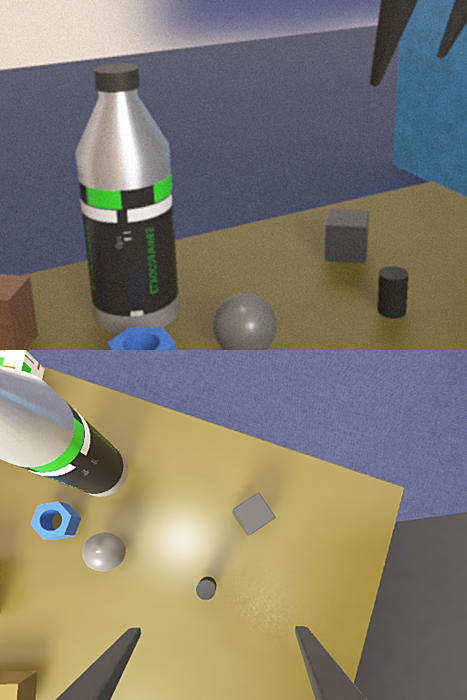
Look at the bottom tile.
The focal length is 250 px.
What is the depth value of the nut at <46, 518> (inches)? approximately 11.2 inches
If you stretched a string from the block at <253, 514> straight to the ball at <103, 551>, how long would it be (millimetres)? approximately 161 millimetres
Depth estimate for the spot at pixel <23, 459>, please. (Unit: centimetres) approximately 17.4 centimetres
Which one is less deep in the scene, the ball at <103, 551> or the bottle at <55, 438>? the bottle
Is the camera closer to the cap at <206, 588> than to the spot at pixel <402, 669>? yep
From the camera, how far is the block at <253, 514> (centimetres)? approximately 27.0 centimetres
